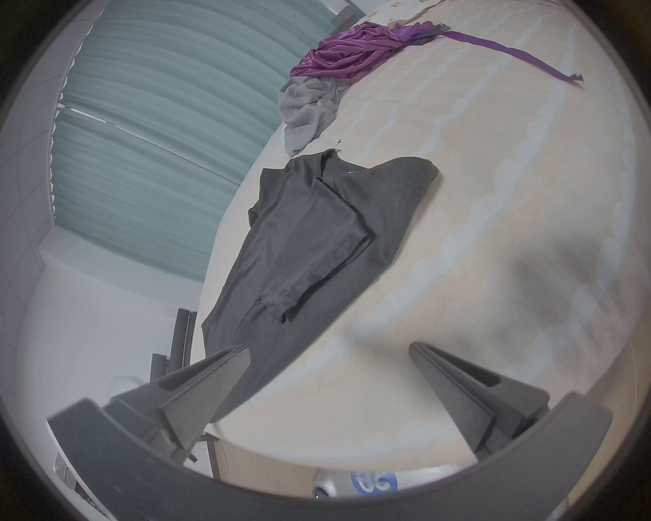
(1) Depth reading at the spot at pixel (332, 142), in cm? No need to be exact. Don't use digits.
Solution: Twenty-six centimetres.
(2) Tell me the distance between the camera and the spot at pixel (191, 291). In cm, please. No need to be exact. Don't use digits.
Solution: Two hundred five centimetres.
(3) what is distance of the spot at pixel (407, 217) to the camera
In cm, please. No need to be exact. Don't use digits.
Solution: Eleven centimetres.
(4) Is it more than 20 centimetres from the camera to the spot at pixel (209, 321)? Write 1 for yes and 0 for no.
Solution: 1
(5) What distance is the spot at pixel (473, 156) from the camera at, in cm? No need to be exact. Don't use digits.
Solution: Nine centimetres.
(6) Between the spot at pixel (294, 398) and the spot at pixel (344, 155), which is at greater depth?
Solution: The spot at pixel (344, 155).
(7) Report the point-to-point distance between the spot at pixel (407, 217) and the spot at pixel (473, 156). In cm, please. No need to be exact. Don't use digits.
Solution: Seven centimetres.
